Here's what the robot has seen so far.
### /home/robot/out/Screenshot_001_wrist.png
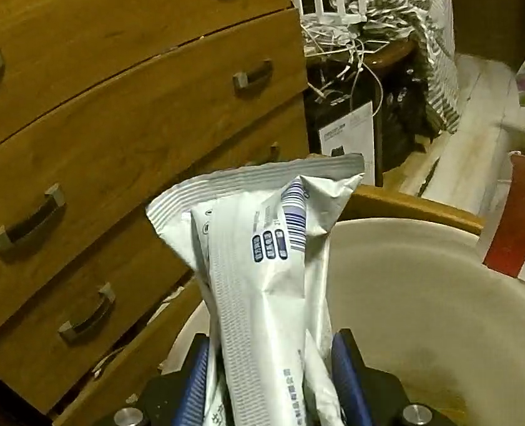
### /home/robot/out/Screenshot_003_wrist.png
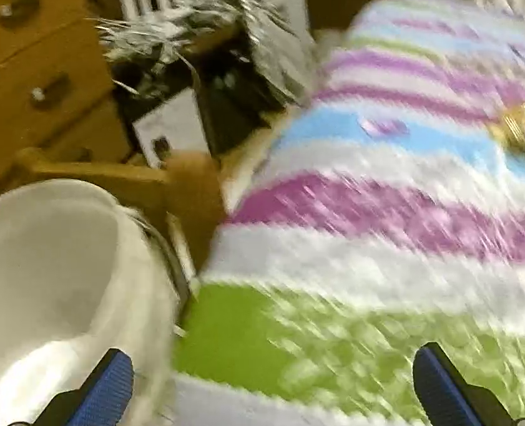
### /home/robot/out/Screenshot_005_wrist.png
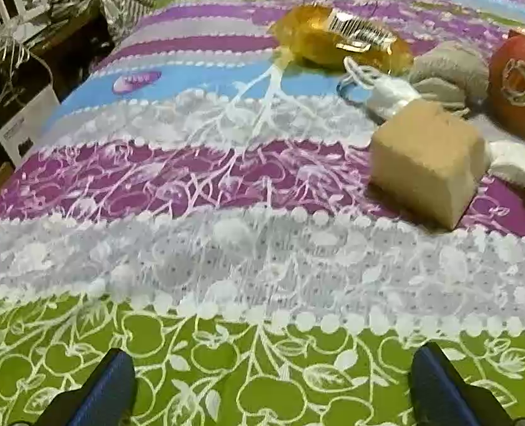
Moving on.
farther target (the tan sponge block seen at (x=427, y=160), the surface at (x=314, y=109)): The surface at (x=314, y=109)
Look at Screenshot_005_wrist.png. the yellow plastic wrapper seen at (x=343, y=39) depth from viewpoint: 0.25 m
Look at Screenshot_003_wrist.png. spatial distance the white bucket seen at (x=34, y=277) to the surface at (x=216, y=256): 0.21 m
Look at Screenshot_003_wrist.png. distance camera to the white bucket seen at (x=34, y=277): 0.32 m
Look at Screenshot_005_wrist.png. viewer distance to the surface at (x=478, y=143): 0.14 m
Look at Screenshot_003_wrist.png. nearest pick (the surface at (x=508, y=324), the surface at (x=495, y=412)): The surface at (x=495, y=412)
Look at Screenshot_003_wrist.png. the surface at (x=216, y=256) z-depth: 0.24 m
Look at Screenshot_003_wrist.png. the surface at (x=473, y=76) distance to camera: 0.45 m
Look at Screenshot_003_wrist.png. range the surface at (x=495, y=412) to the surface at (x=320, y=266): 0.14 m
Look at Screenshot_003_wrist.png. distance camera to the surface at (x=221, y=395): 0.16 m
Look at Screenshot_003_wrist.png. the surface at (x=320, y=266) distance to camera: 0.21 m
